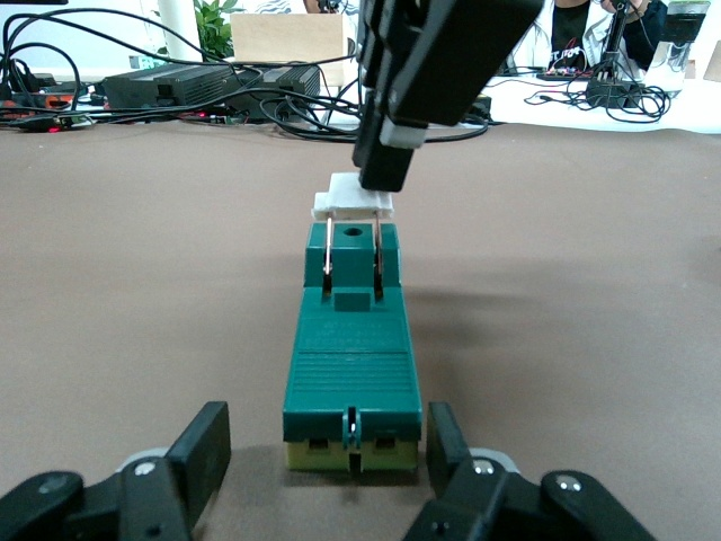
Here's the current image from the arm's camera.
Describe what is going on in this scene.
A teal device with a pale yellow base and a white piece at its far end sits on a brown surface, between two black gripper fingers. Another black mechanical arm reaches down to the white piece from above. Black boxes, tangled cables and part of a person are visible in the background.
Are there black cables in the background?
Yes, there are tangled black cables in the background.
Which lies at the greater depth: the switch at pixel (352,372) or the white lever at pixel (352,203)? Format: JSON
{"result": "white lever"}
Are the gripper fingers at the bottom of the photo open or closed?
They are open, with a gap between them.
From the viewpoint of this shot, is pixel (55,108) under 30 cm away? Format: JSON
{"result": false}
